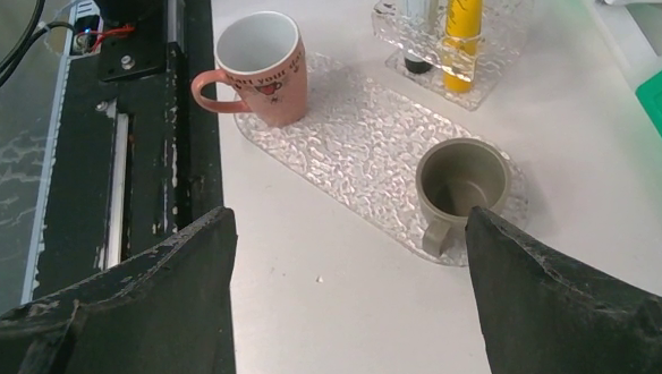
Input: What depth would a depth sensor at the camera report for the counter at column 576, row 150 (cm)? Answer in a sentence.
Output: That's 39.9 centimeters.
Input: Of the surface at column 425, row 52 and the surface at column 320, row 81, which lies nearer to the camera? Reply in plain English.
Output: The surface at column 425, row 52, by the look of it.
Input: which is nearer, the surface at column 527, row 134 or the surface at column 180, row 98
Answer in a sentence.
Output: The surface at column 527, row 134 is in front.
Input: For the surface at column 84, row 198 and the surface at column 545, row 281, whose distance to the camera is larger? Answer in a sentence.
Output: That would be the surface at column 84, row 198.
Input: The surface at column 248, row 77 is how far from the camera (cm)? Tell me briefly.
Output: Depth: 37.3 centimeters.
